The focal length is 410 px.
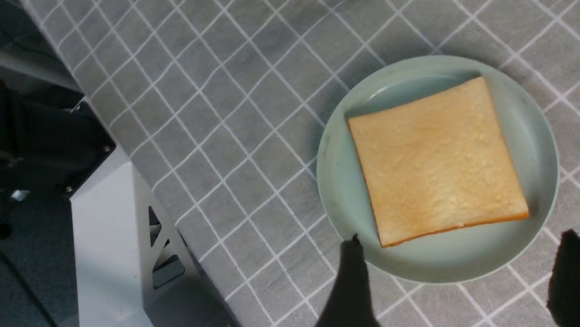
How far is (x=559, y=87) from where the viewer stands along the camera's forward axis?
0.325 meters

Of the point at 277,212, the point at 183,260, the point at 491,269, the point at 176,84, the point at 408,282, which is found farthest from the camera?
the point at 183,260

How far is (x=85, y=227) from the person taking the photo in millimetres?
513

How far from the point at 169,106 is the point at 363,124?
0.227 metres

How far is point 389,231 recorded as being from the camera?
343mm

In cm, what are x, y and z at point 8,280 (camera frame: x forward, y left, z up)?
(140.0, 98.8, -37.3)

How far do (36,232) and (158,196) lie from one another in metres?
1.178

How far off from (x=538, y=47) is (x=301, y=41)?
0.207 meters

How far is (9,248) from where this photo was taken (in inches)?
55.39

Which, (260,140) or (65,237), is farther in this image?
(65,237)

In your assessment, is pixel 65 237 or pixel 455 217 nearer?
pixel 455 217

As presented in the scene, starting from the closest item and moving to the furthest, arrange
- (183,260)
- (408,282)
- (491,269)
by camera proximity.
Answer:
(491,269), (408,282), (183,260)

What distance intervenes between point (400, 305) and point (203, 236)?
0.206 metres

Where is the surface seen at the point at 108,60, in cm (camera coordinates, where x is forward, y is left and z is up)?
(50.1, 23.1, 13.4)

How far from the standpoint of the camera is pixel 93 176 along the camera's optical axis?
19.58 inches

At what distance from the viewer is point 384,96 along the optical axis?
36.7 cm

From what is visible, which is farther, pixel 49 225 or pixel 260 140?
pixel 49 225

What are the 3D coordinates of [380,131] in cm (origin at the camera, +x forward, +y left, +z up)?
(35.5, -7.0, 3.4)

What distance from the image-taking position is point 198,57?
1.486ft

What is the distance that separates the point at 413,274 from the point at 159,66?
0.352m

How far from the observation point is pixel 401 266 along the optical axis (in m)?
0.347

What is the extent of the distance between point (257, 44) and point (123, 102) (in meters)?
0.181

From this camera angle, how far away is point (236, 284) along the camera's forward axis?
1.338 feet
